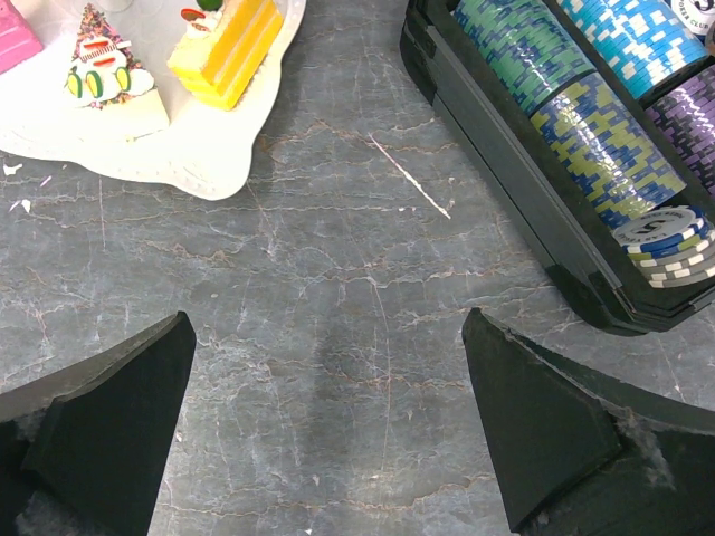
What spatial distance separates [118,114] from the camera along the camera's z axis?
252 millimetres

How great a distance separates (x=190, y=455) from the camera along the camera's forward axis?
24.0cm

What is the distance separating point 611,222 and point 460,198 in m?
0.082

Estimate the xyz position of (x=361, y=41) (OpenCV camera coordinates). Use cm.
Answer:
(0.2, -14.1, 30.1)

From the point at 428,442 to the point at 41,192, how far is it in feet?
0.838

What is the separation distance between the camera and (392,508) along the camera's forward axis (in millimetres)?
240

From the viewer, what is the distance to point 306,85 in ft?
0.958

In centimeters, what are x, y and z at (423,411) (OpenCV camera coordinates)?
(3.4, 7.4, 25.2)

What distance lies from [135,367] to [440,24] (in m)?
0.222

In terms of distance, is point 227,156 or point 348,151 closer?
point 227,156

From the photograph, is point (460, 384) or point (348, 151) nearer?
point (460, 384)

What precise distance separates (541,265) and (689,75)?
111 millimetres

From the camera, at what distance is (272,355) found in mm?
253

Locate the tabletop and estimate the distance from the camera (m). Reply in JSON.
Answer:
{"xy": [308, 257], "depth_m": 0.267}

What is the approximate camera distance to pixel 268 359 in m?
0.253

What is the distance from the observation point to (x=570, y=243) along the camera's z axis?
233mm

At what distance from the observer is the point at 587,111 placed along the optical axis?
0.731ft
